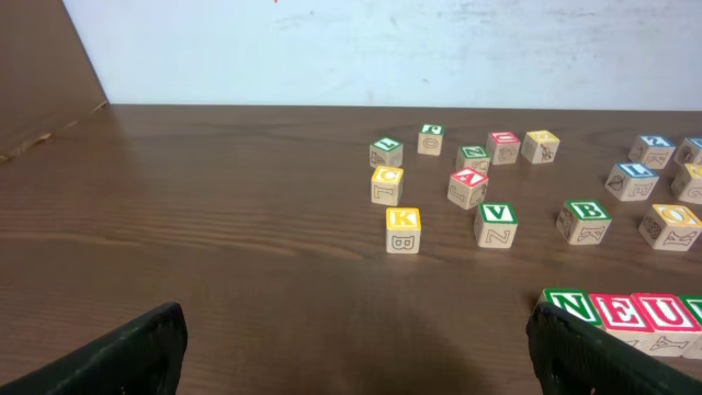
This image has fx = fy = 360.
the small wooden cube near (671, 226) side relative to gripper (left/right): Right.
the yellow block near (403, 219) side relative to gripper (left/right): Right.
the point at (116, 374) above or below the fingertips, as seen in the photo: Below.
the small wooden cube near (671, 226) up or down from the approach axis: Down.
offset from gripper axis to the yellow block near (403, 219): 4.5 centimeters to the right / 8.7 centimeters down.
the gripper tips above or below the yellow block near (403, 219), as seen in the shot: Below.
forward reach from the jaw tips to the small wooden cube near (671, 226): 19.3 centimeters.
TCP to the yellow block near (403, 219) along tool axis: 20.9 centimeters.
